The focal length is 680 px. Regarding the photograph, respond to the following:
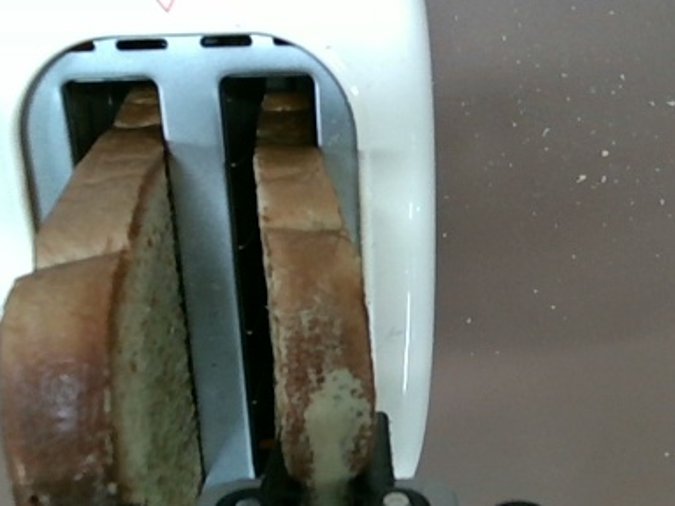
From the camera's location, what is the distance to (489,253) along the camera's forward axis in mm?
364

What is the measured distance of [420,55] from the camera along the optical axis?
17.8cm

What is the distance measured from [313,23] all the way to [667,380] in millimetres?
323

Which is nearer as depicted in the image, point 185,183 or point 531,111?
point 185,183

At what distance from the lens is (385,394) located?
0.678ft

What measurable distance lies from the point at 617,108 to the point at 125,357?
28.2 centimetres

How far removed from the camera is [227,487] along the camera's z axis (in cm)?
21.8

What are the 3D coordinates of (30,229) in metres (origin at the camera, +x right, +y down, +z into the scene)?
(-0.084, -0.007, 0.192)

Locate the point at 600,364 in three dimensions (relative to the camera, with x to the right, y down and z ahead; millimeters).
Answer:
(150, 63, 386)

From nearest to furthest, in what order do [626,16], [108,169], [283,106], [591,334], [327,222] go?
[327,222] → [108,169] → [283,106] → [626,16] → [591,334]

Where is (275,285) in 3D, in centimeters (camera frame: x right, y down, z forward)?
(-1.1, 0.6, 12.7)

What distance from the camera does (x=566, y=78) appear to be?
328 mm

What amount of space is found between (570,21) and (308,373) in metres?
0.27

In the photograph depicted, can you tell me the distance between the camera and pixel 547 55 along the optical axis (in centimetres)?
32.4

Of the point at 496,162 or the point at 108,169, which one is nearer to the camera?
the point at 108,169

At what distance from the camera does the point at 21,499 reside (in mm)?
129

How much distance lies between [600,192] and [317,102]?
0.22 metres

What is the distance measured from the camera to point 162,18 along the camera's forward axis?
0.17 metres

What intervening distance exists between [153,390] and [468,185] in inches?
8.91

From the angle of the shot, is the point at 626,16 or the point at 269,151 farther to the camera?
the point at 626,16

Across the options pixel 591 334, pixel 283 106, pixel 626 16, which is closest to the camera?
pixel 283 106

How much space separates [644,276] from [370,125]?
0.25 m

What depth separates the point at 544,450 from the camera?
0.41 meters
